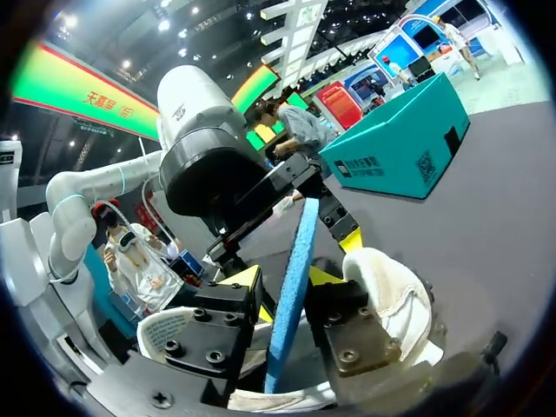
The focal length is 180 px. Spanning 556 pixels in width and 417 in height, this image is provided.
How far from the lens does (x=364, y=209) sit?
370 mm

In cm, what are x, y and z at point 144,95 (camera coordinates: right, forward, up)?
(-458.5, 411.5, 347.8)

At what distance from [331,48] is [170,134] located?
9593 mm

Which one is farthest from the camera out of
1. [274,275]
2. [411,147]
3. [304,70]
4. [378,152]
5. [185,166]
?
[304,70]

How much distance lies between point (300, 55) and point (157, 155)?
28.009 ft

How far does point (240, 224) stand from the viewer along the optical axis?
16.9 cm

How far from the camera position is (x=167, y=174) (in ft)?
0.346

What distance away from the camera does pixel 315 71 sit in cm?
701.9

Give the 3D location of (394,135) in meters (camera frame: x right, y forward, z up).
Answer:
(0.165, 0.222, 0.094)

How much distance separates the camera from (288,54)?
5944 millimetres

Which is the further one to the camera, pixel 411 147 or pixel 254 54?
pixel 254 54

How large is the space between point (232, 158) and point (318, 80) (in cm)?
899.0

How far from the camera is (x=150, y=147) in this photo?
5.853 meters

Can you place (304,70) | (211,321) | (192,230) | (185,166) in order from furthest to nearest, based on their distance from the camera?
1. (304,70)
2. (192,230)
3. (185,166)
4. (211,321)

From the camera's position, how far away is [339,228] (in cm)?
13.4

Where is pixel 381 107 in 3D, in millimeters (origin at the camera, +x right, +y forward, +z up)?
(346, 514, 323)

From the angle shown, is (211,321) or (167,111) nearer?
(211,321)

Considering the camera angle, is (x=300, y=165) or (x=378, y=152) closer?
(x=300, y=165)

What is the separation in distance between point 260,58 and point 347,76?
380.0 centimetres

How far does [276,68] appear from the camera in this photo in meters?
6.522

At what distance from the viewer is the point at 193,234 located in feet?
15.006

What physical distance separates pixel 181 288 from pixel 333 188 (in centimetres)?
117.9

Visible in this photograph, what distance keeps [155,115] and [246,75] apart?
401.6 cm
